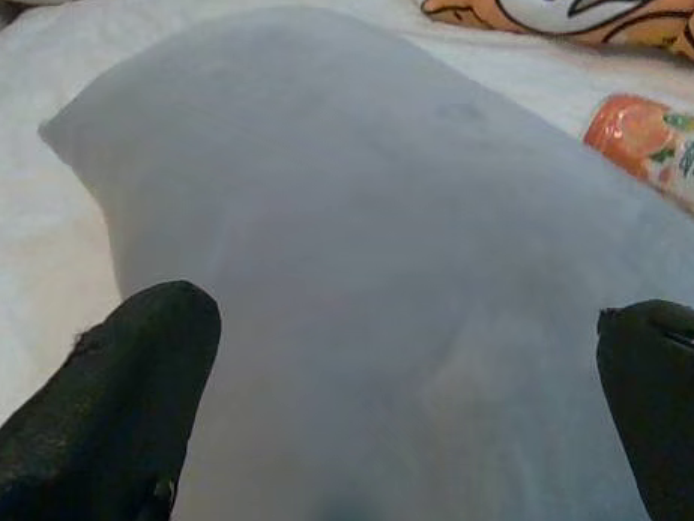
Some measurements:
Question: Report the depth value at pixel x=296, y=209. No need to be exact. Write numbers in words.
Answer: Twenty-two centimetres.

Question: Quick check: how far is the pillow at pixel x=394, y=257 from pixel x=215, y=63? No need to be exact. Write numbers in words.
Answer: Eighteen centimetres.

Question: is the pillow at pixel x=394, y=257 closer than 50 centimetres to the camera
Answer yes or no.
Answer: Yes.

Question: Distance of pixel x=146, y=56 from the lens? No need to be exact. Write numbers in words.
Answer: Thirty-eight centimetres.

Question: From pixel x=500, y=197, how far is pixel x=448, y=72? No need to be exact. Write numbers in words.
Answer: Eleven centimetres.

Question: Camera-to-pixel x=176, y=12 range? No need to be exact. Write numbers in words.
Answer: Ninety centimetres.

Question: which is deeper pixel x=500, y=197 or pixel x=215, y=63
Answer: Pixel x=215, y=63.

